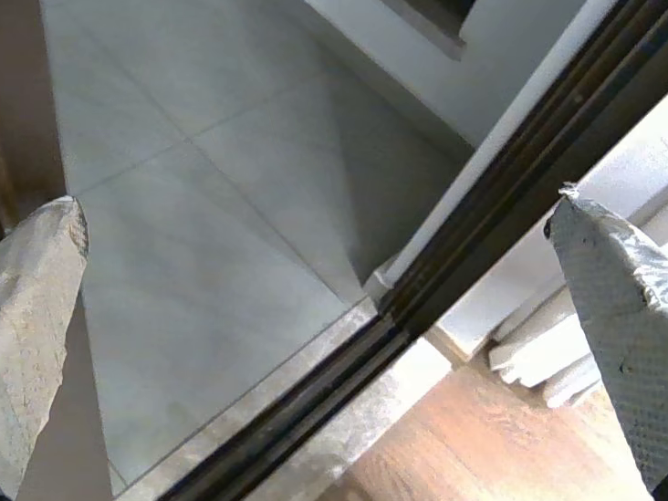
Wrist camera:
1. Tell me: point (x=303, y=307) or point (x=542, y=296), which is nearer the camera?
Point (x=542, y=296) is closest.
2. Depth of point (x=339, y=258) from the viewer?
It's about 1.39 m away.
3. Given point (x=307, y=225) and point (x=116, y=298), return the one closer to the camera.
Looks like point (x=116, y=298).
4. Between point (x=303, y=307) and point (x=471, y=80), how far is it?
approx 0.72 m
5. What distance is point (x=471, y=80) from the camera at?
1.52 m.
